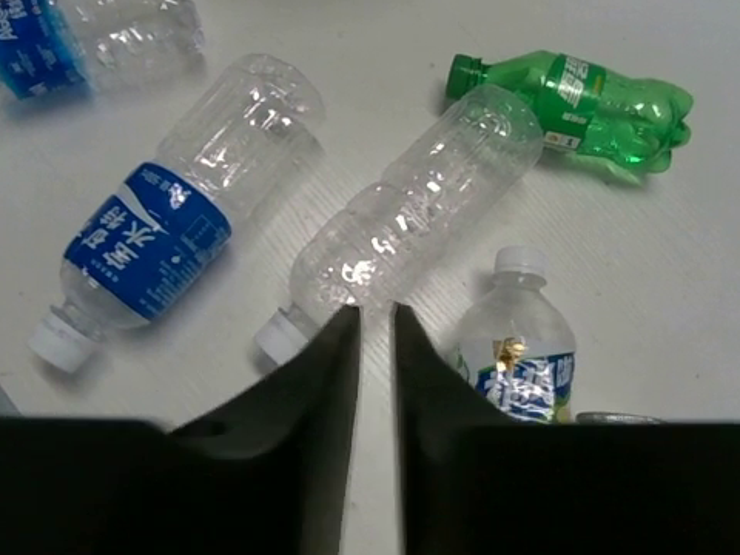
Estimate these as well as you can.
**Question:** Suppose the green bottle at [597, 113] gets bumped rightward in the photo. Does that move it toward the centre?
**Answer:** No.

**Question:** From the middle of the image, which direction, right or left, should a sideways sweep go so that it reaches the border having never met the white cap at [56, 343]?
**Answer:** Right.

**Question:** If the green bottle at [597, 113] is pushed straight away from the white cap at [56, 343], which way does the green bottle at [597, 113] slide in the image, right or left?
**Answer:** Right.

